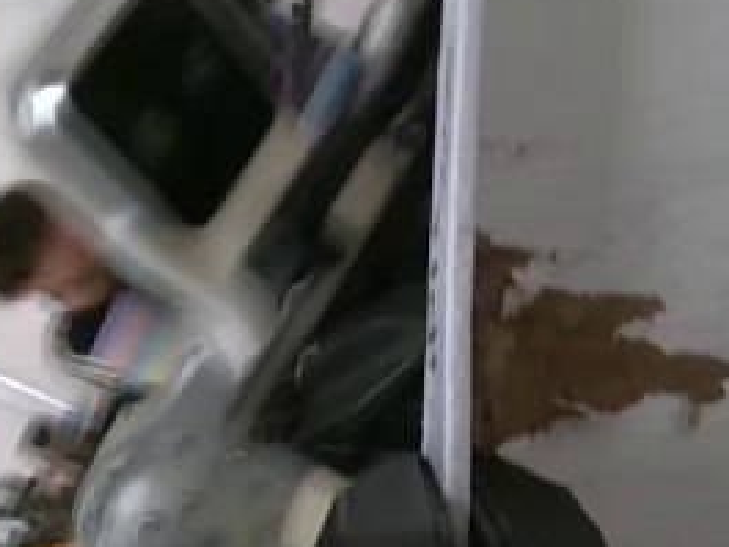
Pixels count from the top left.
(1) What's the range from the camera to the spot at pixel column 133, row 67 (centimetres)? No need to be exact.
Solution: Close to 20 cm.
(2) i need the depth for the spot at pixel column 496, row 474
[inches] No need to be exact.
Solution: Around 3 in.
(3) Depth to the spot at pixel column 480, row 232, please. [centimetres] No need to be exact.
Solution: It's 11 cm away.
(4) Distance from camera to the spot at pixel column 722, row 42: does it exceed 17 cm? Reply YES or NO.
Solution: NO
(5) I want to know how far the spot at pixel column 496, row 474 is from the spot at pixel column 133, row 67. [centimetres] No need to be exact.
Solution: That's roughly 14 cm.
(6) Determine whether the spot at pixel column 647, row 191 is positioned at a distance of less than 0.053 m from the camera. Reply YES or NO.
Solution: NO
